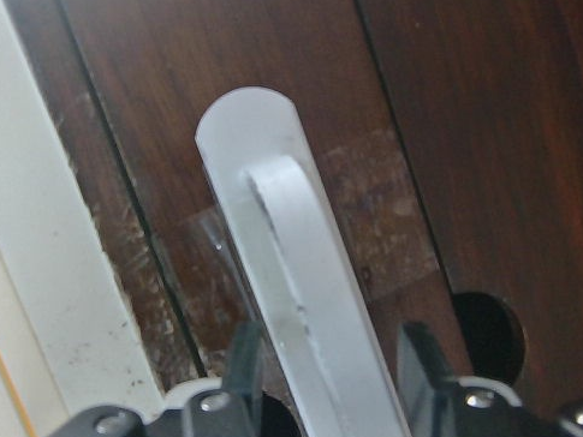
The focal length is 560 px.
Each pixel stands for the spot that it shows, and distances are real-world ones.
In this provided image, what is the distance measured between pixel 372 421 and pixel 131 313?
0.244ft

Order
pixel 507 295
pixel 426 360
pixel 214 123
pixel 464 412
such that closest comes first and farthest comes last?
pixel 464 412
pixel 426 360
pixel 214 123
pixel 507 295

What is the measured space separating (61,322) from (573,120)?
0.170 metres

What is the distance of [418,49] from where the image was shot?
169 millimetres

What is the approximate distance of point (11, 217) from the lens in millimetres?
161

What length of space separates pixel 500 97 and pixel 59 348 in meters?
0.154

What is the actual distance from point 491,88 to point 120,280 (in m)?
0.126

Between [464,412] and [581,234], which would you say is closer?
[464,412]

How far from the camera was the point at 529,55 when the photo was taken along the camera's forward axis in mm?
175

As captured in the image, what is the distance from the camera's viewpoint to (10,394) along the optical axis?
166mm

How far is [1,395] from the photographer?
0.545ft

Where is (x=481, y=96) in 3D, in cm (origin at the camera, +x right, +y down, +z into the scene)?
(5.9, -3.8, 17.4)

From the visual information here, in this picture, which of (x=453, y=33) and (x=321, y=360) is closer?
(x=321, y=360)

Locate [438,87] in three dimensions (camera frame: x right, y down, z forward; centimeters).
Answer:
(4.5, -4.0, 17.1)

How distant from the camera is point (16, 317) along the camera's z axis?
0.164 meters

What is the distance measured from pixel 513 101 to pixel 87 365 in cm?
15.4

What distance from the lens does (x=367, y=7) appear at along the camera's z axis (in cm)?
16.5

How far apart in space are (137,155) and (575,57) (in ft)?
0.455

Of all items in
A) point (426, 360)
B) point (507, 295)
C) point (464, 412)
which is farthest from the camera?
point (507, 295)

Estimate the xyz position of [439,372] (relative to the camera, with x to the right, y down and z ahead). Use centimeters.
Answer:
(3.2, 3.3, 12.1)

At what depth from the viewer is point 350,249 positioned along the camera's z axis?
0.566 ft

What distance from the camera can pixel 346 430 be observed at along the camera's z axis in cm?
14.1

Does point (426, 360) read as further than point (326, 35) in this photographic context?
No
